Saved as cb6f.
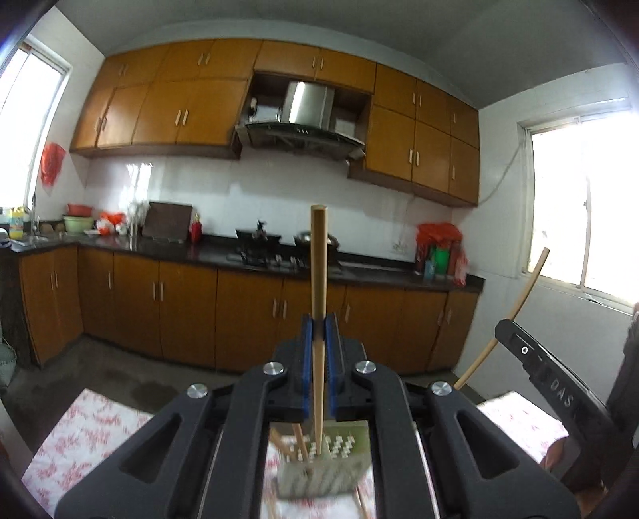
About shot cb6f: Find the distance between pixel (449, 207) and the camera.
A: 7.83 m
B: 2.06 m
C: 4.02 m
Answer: B
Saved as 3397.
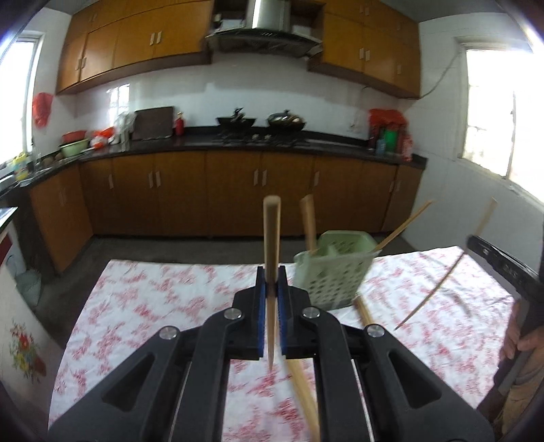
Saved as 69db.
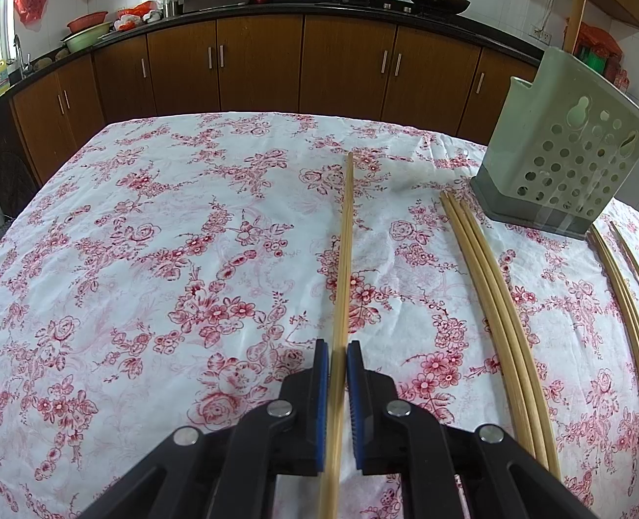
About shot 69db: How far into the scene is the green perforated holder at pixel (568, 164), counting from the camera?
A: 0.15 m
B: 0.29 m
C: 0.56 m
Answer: A
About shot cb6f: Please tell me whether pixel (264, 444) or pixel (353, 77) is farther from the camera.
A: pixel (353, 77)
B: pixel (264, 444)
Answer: A
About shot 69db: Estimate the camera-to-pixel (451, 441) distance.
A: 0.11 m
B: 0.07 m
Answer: B
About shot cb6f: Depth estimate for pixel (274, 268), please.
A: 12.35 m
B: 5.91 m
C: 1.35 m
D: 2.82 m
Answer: C
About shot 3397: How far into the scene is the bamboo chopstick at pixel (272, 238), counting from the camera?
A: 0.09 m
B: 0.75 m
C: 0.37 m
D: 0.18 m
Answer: A
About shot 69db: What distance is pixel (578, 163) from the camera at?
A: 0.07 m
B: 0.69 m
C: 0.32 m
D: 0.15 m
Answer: D
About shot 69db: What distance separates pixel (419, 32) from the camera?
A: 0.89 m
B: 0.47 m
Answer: A
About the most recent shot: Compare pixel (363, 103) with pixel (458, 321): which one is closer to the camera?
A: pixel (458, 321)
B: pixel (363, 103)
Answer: A
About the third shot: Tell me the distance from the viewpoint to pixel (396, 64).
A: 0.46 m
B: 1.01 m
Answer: B
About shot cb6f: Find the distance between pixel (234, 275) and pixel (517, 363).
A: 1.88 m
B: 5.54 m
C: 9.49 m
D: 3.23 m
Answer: A
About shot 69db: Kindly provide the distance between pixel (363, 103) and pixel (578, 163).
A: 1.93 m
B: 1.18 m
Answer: B
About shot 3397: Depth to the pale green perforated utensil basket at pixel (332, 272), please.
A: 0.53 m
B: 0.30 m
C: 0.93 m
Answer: B
